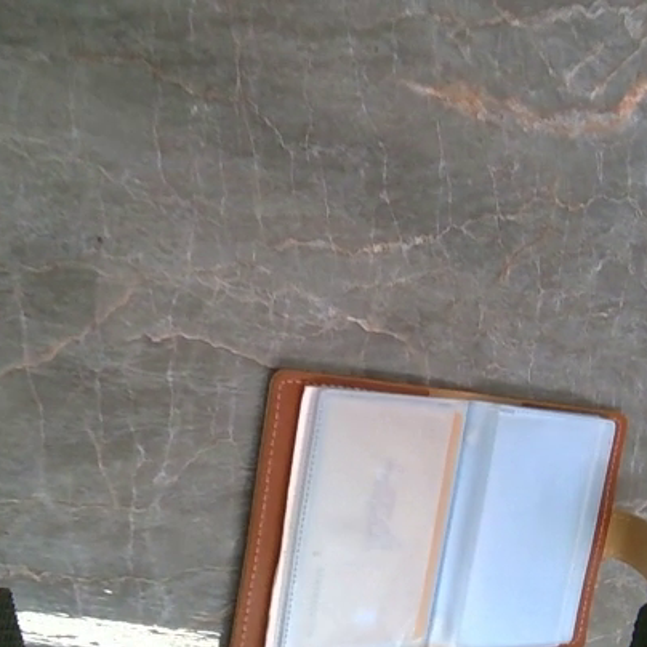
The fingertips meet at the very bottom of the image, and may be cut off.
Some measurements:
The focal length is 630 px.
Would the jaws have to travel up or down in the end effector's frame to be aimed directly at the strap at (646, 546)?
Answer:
In the tool frame, the vertical direction toward the strap at (646, 546) is down.
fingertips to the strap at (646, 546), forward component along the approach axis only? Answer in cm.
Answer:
Roughly 13.7 centimeters.
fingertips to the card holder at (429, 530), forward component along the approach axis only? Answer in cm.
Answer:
Roughly 11.1 centimeters.
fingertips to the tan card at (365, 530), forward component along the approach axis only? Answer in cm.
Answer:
Roughly 10.2 centimeters.
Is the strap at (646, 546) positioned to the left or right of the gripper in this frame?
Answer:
Easy: right.
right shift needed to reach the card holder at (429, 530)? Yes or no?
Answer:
Yes
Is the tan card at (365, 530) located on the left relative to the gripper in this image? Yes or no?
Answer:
No
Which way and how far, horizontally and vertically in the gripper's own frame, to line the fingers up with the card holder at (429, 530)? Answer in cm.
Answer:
Move the gripper 3.7 centimeters right and 7.3 centimeters down.
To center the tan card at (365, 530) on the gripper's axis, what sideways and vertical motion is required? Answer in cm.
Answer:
The sideways and vertical offset from the gripper's axis to the tan card at (365, 530) is 1.4 centimeters right and 6.5 centimeters down.
